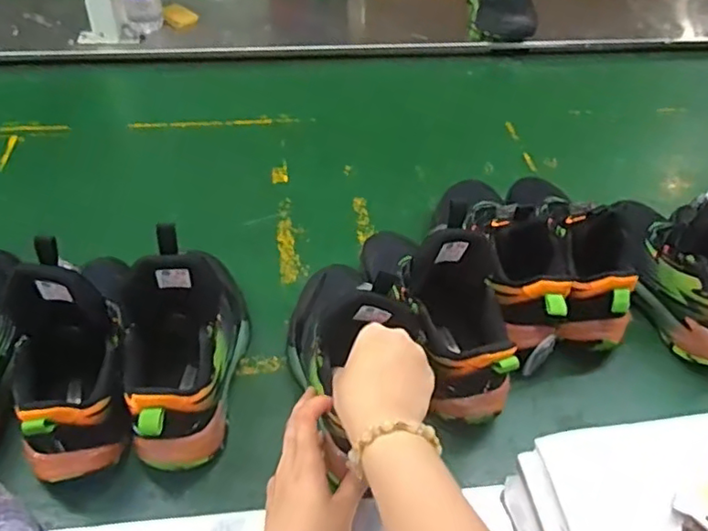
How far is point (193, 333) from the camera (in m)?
0.506
